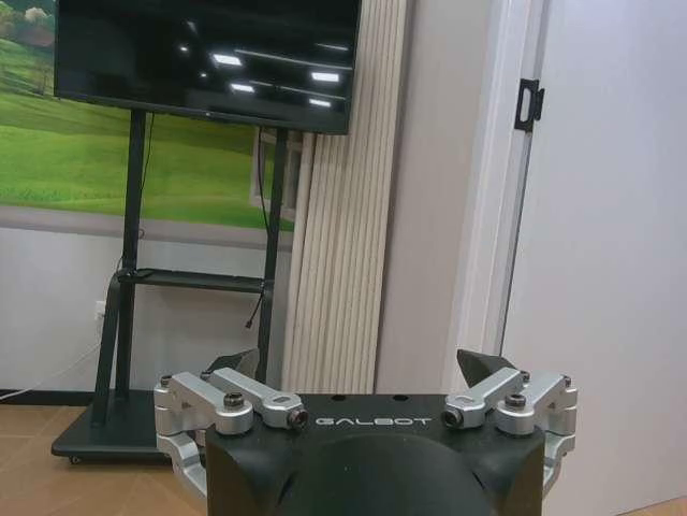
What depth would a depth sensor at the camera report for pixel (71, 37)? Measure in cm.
128 centimetres.
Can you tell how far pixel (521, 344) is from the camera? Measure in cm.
107 centimetres.
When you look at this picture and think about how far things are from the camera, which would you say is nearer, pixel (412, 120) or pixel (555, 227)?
Pixel (555, 227).
